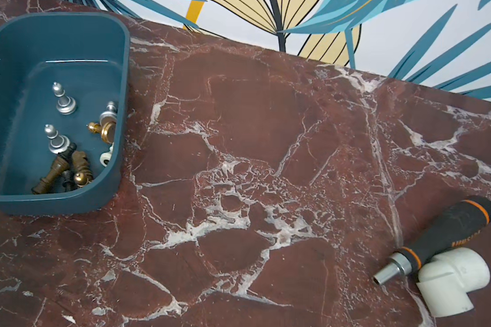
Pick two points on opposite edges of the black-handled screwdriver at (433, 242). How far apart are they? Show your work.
Real size ≈ 13.8 cm
Edges: (389, 279), (488, 199)
Size in the image = sqrt((488 - 389)^2 + (279 - 199)^2) = 127 px
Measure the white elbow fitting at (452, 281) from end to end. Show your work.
Real size ≈ 6.5 cm
Edges: (422, 296), (487, 266)
Size in the image = sqrt((487 - 422)^2 + (296 - 266)^2) = 72 px
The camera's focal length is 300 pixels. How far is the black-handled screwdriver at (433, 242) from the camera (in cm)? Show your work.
Distance = focal length * real size / size in the image = 300 * 13.8 / 127 = 32.6 cm
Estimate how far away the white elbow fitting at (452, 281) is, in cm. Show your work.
Distance = focal length * real size / size in the image = 300 * 6.5 / 72 = 27.1 cm
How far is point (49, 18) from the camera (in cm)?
38.5
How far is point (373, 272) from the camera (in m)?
0.319
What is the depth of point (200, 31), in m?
0.476
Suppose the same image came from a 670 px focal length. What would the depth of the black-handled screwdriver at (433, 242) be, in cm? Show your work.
Distance = focal length * real size / size in the image = 670 * 13.8 / 127 = 72.8 cm
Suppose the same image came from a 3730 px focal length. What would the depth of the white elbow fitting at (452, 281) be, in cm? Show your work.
Distance = focal length * real size / size in the image = 3730 * 6.5 / 72 = 336.7 cm
